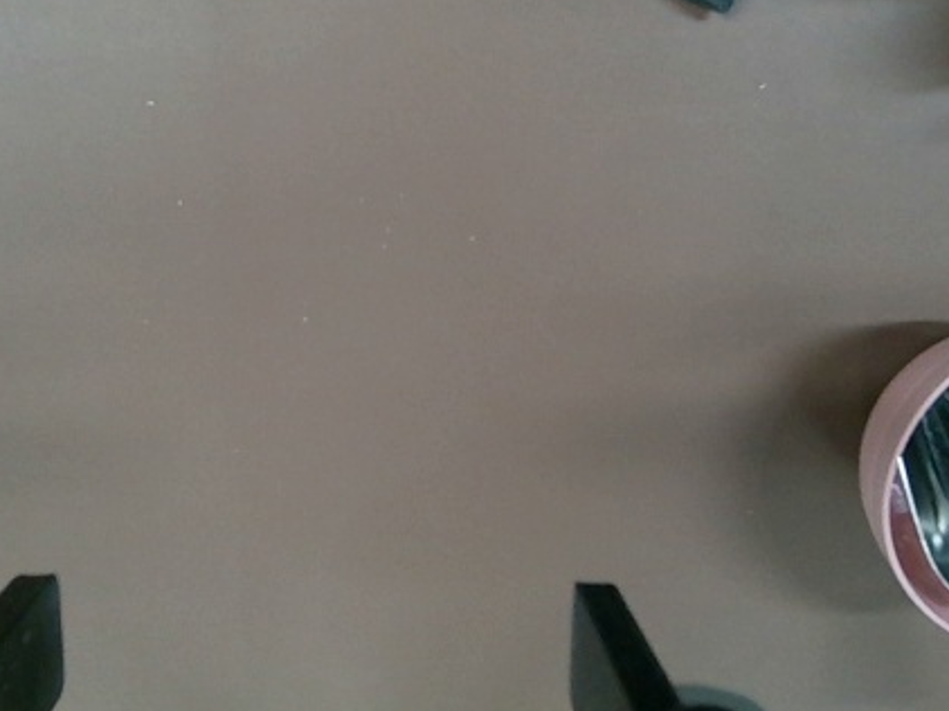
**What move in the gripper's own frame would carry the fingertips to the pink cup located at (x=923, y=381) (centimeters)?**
right by 30.9, down by 2.8 and forward by 30.2

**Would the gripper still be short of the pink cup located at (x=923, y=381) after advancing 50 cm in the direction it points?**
no

